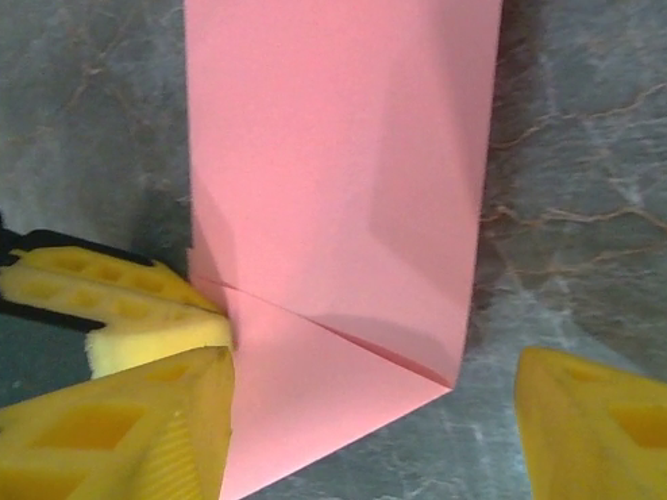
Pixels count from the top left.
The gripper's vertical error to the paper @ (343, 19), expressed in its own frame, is 50 mm up.
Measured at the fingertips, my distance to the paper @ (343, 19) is 81 mm.
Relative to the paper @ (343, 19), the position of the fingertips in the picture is lower.
